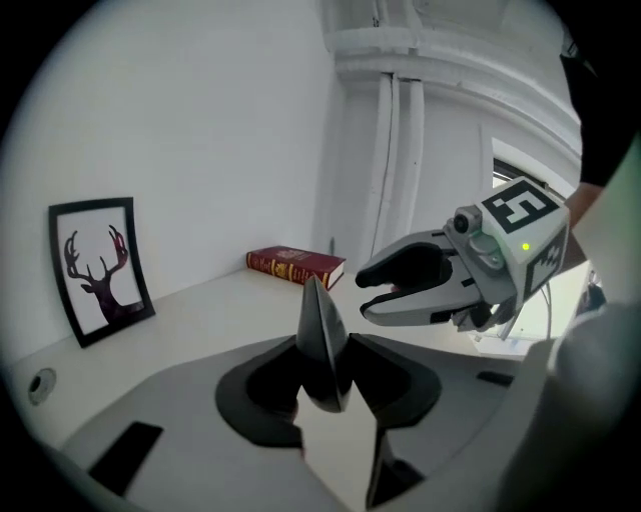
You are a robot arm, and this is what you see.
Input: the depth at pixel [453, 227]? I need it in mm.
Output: roughly 125 millimeters
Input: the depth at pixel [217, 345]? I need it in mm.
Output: roughly 170 millimeters
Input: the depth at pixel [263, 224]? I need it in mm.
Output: roughly 489 millimeters
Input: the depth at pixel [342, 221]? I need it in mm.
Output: roughly 1116 millimeters
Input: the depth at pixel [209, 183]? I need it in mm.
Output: roughly 280 millimeters
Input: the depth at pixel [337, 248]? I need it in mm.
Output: roughly 1188 millimeters
